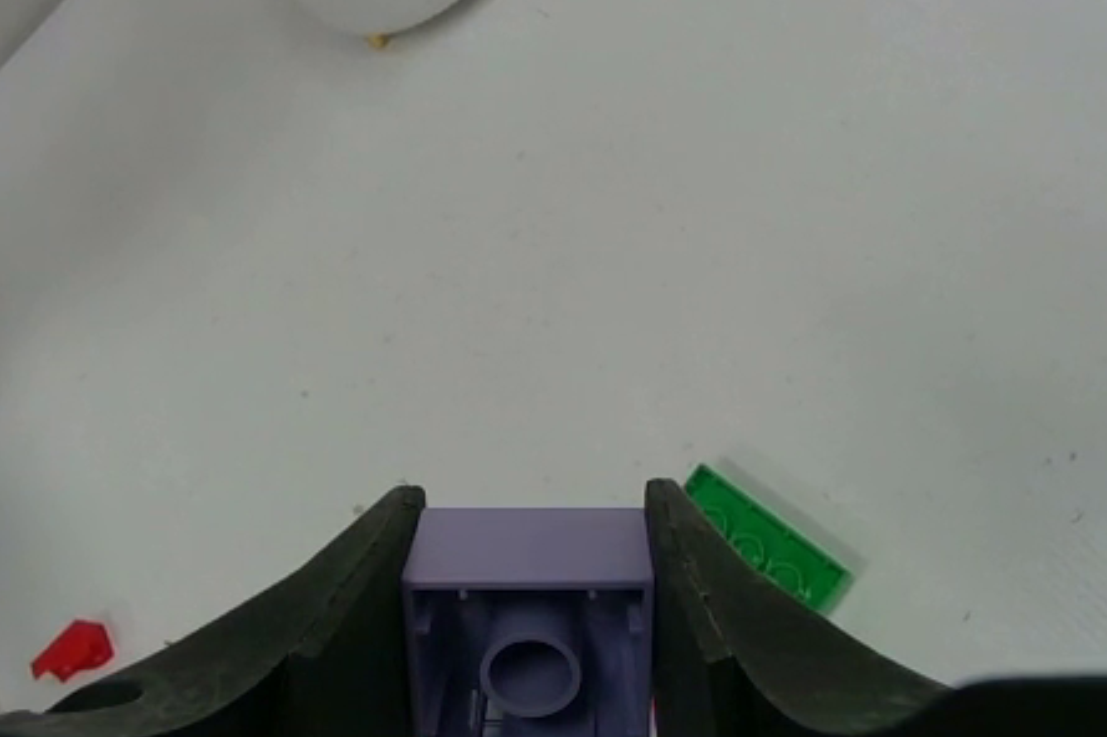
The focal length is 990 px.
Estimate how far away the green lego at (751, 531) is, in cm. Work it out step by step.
Physical size: about 6.4 cm
Opposite edges: (687, 483), (836, 595)
Size in the image = sqrt((836 - 687)^2 + (595 - 483)^2) = 186 px
Distance from the camera = focal length * physical size / size in the image = 990 * 6.4 / 186 = 34.1 cm
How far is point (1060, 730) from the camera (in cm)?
3.3
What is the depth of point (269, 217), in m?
0.515
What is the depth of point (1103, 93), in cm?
34.0
